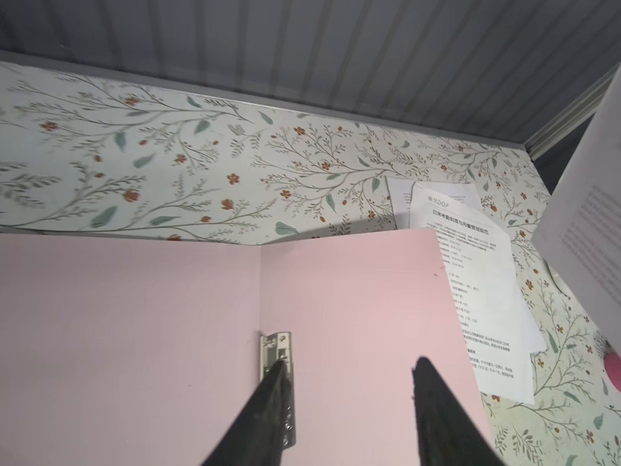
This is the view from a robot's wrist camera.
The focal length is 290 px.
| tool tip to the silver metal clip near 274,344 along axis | 15.4 centimeters |
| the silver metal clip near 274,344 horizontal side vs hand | left |
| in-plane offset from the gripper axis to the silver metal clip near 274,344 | left by 7.8 centimeters, down by 17.0 centimeters |
